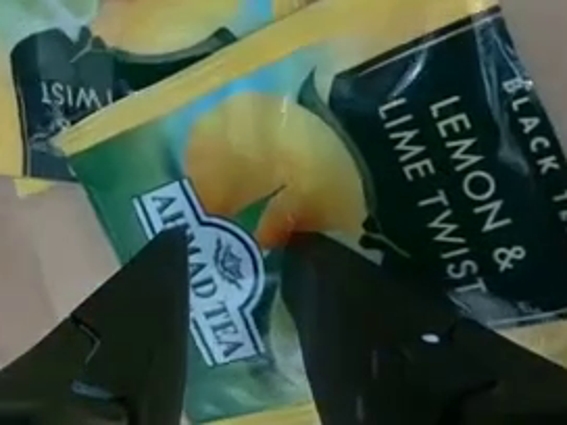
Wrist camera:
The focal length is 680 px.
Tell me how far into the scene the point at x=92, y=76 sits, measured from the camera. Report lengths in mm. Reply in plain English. The distance between the camera and the point at x=92, y=76 comes out to 98 millimetres.
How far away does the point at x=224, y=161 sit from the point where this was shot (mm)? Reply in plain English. Along the camera's viewing axis, the point at x=224, y=161 is 97 millimetres out.
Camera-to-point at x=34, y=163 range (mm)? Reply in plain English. The range from the camera to the point at x=34, y=163 is 105 millimetres.
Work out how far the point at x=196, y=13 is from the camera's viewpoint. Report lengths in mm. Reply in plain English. The camera sees the point at x=196, y=13 at a depth of 91 millimetres.
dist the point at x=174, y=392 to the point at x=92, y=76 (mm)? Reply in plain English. As the crow flies, the point at x=174, y=392 to the point at x=92, y=76 is 47 millimetres.
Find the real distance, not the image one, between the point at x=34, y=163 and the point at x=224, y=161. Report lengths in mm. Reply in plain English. The vector from the point at x=34, y=163 to the point at x=224, y=161 has a length of 33 millimetres.
